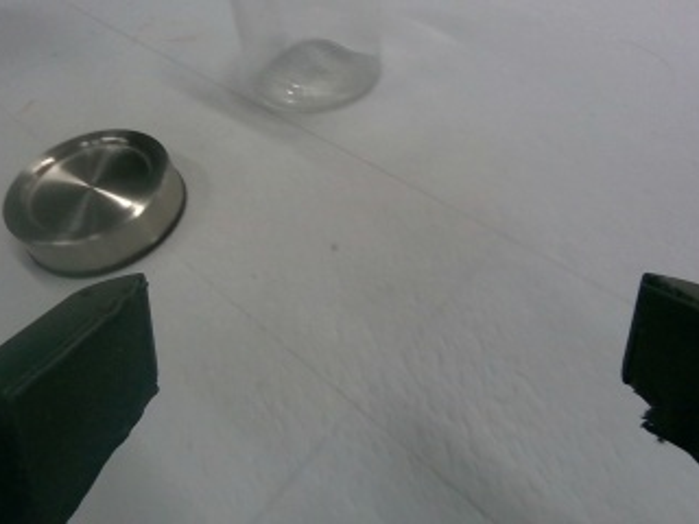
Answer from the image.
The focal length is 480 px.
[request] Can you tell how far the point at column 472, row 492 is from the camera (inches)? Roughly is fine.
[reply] 5 in
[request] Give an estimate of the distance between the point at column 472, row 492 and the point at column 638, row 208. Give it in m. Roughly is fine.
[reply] 0.14 m
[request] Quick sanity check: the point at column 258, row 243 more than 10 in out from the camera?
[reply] no
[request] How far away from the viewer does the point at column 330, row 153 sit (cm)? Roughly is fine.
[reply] 23 cm
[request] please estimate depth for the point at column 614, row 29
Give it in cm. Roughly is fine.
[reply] 28 cm
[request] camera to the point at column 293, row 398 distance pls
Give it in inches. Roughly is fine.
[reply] 6 in
